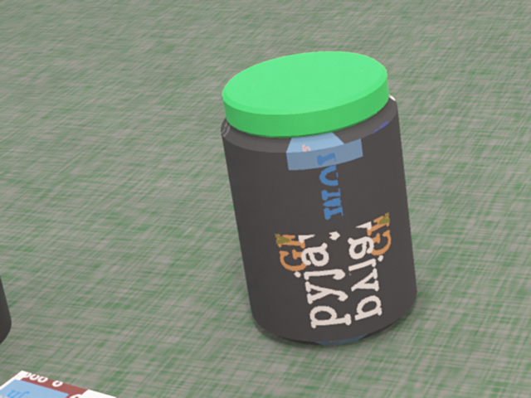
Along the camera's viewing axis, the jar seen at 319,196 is 62.4 cm out.
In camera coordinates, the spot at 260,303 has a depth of 67.1 cm.
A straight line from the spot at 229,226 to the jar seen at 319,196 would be 19.1 cm long.
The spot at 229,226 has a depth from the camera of 80.8 cm.
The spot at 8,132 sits 101.7 cm from the camera.
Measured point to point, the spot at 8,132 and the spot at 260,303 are 41.2 cm apart.
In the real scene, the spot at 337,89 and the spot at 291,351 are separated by 13.8 cm, point to point.
